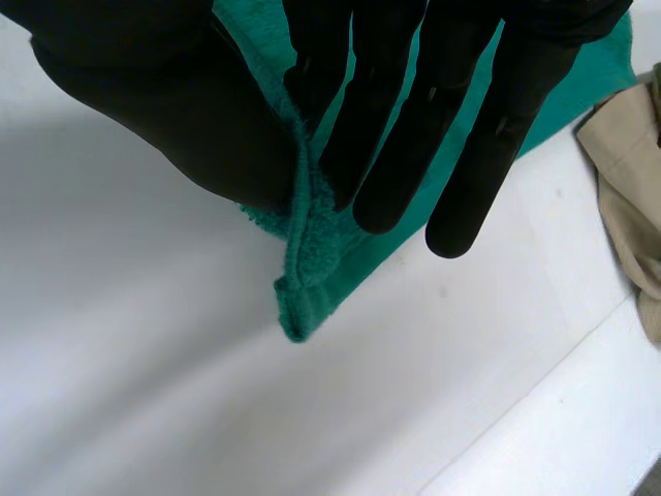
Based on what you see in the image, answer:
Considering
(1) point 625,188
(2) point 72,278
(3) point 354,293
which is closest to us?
(2) point 72,278

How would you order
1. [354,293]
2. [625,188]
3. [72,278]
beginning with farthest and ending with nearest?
[625,188] → [354,293] → [72,278]

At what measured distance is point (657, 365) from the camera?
322 mm

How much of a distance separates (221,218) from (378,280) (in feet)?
0.290

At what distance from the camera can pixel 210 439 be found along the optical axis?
0.184m

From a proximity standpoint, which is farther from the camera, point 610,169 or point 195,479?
point 610,169

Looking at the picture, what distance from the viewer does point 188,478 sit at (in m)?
0.180

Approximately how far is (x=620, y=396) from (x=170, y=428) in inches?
12.35

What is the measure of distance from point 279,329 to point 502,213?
0.162 metres

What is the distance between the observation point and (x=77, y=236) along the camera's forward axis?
16.8 cm

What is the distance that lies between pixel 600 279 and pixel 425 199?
0.172 meters

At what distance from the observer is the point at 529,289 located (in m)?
0.266

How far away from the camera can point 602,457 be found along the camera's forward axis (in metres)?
0.288

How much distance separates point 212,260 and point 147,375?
57 mm

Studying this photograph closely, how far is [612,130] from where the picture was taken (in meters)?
0.283

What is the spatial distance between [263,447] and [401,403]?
0.077 metres

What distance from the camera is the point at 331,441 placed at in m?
0.206

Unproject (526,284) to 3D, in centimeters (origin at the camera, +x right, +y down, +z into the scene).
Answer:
(13.1, 2.6, 26.5)

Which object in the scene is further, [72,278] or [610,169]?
[610,169]

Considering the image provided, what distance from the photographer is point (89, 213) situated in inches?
6.69

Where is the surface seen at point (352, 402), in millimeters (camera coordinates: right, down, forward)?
(13, 82, 211)

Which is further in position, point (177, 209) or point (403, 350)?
point (403, 350)

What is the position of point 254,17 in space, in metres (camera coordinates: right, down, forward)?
(-0.035, -0.110, 0.195)
